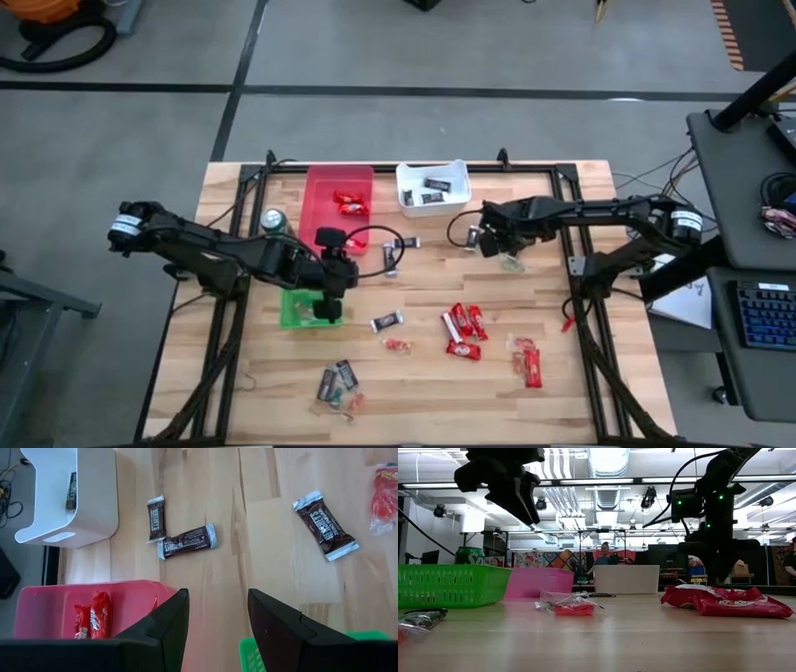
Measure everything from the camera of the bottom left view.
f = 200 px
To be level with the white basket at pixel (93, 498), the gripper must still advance 206 millimetres.
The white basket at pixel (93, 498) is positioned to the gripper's left.
